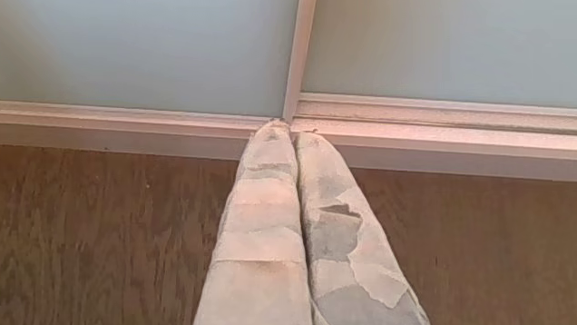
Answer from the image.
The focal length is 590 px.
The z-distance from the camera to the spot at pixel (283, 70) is 0.660 m.
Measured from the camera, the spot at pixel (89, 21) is 0.589 m away.
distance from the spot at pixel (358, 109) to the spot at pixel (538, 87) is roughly 0.198 m
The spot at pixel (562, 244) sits 0.815 m from the camera.
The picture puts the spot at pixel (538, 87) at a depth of 0.674 m.
